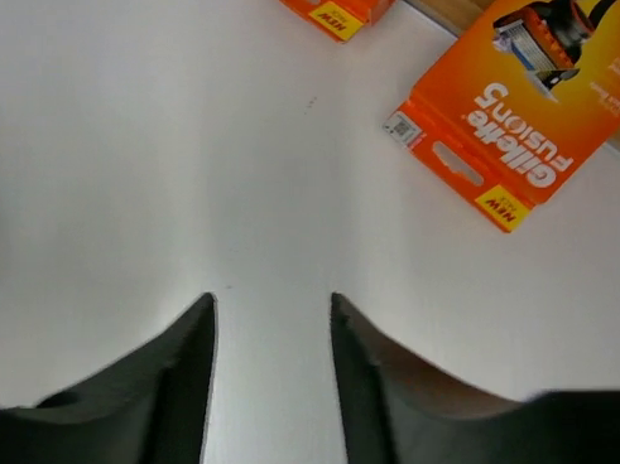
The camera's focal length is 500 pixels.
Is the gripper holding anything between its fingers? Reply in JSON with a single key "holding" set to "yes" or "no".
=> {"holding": "no"}
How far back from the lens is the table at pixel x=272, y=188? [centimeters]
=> 33.3
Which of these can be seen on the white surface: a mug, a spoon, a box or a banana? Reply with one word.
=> Box
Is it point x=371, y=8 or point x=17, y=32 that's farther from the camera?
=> point x=17, y=32
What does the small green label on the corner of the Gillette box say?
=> The label on the corner of the Gillette box is yellow, not green, and it says "NEW".
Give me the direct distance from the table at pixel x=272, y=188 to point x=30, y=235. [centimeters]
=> 18.0
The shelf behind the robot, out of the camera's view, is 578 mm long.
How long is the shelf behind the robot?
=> 578 mm long
